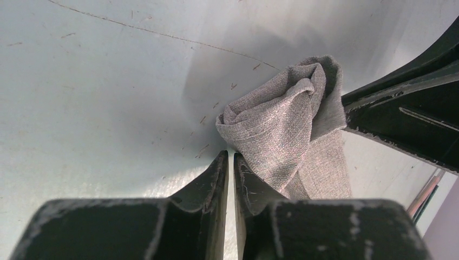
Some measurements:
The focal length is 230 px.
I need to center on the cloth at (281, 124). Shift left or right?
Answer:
right
